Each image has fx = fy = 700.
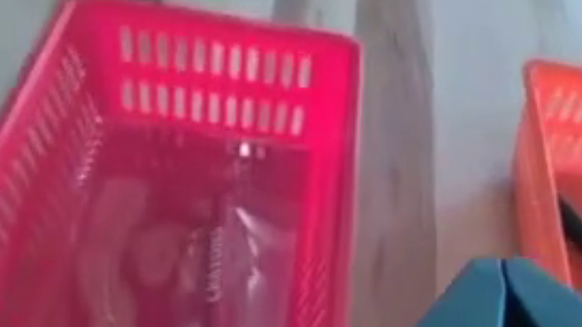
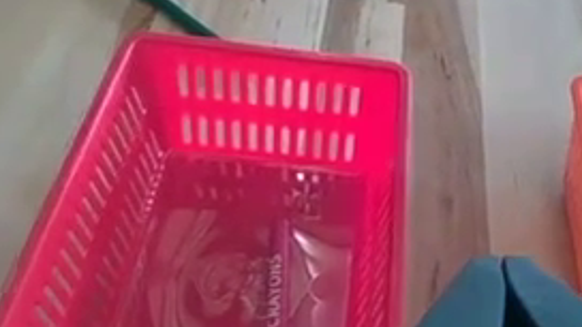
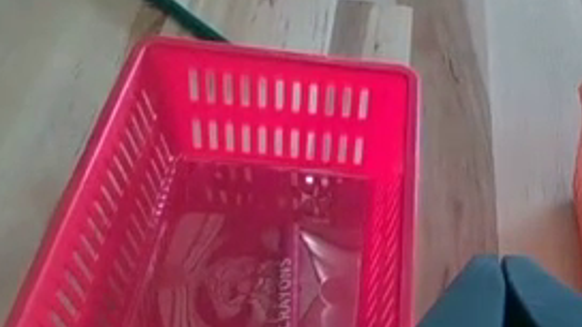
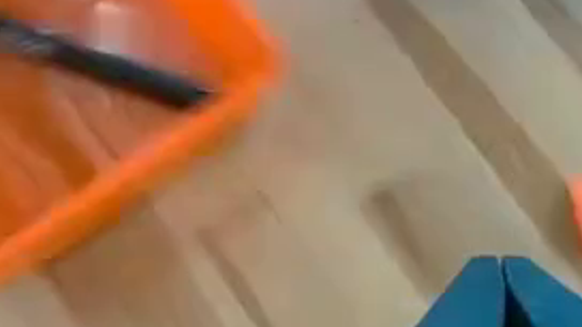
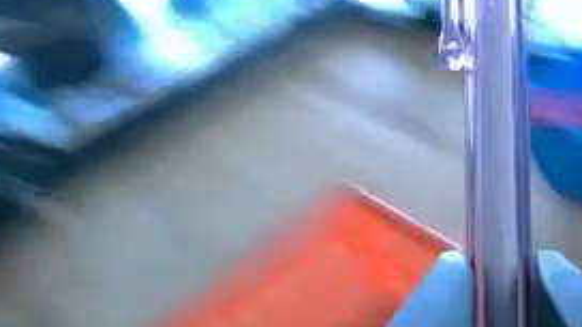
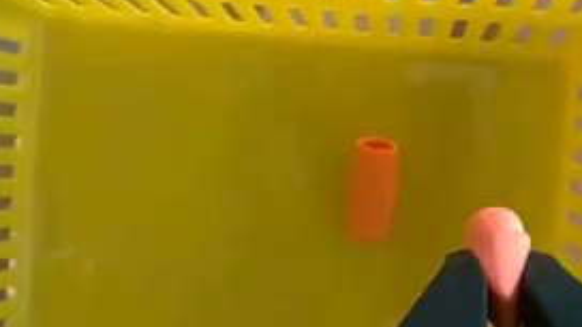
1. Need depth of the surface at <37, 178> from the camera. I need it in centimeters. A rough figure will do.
Looks like 18 cm.
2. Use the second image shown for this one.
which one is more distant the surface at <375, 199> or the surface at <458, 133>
Farther: the surface at <458, 133>
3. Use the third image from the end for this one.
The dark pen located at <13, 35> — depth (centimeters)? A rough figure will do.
About 24 cm.
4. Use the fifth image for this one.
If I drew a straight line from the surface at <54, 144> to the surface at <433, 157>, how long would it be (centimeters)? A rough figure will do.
36 cm
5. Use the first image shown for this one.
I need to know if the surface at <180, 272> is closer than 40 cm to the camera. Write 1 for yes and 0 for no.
1
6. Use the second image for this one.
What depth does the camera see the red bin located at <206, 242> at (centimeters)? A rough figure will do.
That's 29 cm.
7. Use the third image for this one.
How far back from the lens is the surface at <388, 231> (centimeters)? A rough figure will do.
About 27 cm from the camera.
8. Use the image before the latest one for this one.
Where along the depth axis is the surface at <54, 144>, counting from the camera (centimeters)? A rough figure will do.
Estimated at 65 cm.
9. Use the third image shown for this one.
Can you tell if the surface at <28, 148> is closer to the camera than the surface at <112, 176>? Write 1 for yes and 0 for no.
0
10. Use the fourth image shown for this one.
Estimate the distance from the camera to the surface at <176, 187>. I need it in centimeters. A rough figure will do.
The camera is 23 cm from the surface at <176, 187>.
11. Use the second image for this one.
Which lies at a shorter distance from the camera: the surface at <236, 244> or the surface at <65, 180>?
Should be the surface at <65, 180>.
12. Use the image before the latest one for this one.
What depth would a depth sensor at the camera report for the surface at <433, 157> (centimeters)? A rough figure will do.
I'd estimate 43 cm.
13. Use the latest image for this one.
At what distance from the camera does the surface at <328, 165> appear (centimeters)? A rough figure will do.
17 cm, roughly.
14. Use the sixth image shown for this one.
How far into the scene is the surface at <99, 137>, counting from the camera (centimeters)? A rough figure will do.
Its depth is about 18 cm.
